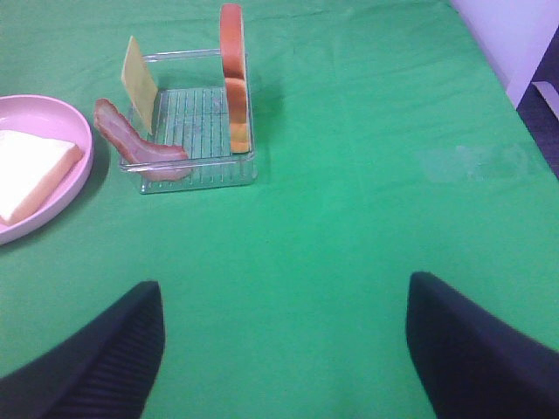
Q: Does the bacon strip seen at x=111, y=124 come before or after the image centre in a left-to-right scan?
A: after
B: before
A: B
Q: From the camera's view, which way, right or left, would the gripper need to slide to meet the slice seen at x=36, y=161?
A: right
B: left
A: B
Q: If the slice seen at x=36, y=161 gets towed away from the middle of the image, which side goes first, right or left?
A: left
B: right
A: A
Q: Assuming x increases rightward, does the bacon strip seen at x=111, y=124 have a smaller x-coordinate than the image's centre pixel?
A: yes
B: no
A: A
